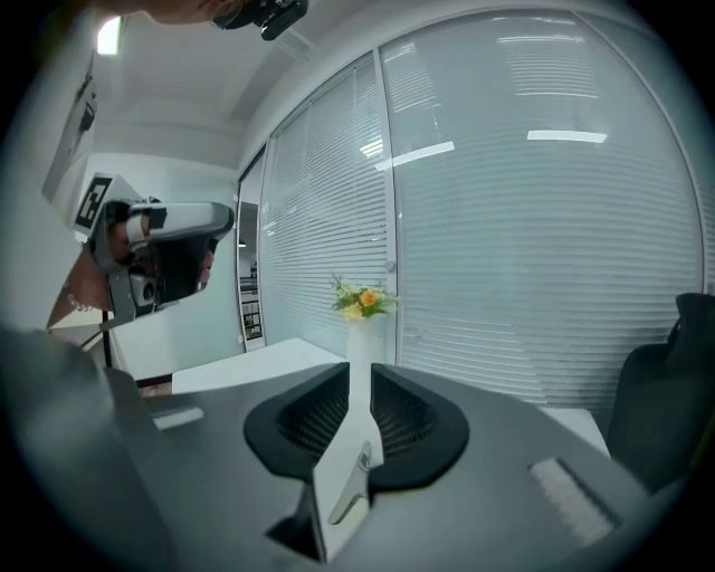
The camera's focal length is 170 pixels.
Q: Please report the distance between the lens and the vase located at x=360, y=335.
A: 45.0 cm
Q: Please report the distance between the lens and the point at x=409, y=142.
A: 45.7 cm
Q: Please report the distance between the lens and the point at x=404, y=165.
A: 47.7 cm
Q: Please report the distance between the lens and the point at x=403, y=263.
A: 50.7 cm
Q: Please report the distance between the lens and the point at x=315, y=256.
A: 76.6 cm
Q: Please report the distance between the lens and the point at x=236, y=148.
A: 158.9 cm
